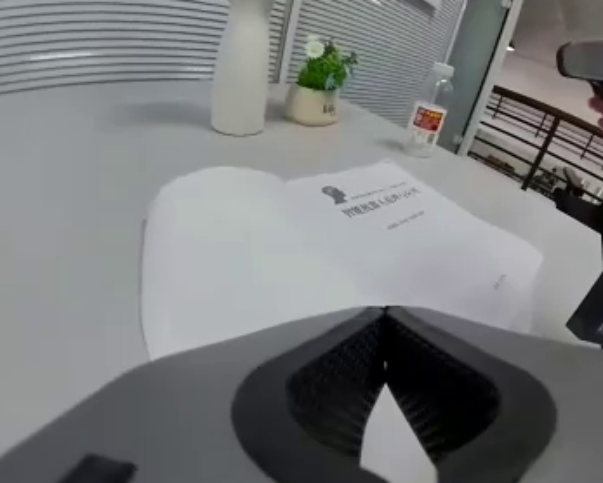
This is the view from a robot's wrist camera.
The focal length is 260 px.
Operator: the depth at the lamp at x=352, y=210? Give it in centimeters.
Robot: Not in frame.
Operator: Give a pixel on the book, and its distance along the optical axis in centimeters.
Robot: x=332, y=240, 24.1 cm
